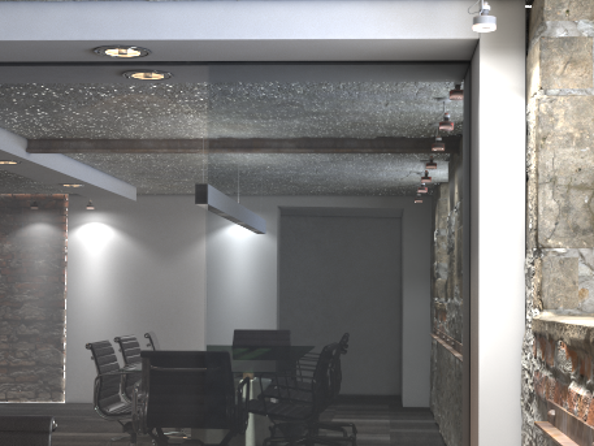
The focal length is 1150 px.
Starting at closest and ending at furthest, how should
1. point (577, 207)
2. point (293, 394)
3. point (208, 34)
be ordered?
1. point (577, 207)
2. point (208, 34)
3. point (293, 394)

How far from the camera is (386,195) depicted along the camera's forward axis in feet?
14.2

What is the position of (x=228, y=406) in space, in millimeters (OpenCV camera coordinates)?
(-258, 689, 4321)

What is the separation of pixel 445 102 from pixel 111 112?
4.18 feet

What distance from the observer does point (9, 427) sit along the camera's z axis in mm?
2752

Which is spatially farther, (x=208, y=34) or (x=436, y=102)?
(x=436, y=102)

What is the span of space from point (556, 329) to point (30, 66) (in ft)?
7.95

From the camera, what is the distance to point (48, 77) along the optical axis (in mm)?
4478

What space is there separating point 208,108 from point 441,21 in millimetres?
971

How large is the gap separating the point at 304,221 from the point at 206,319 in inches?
20.6

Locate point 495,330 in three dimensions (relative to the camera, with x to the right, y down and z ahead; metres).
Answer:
(0.67, 0.37, 3.89)

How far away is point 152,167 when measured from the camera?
4.43 m

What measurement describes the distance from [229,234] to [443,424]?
107 cm

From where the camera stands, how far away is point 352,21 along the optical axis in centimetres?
399

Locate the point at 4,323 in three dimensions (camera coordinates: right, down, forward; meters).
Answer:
(-1.12, 0.38, 4.43)

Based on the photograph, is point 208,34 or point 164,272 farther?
point 164,272

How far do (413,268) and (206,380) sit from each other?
2.91 ft

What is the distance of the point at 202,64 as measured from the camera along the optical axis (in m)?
4.44

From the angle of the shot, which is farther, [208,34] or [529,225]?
[208,34]

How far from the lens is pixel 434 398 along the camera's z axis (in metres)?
4.26

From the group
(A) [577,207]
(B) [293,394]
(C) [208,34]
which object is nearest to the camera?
(A) [577,207]

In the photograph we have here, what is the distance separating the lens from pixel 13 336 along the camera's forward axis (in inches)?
174

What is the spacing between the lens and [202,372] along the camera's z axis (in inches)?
172
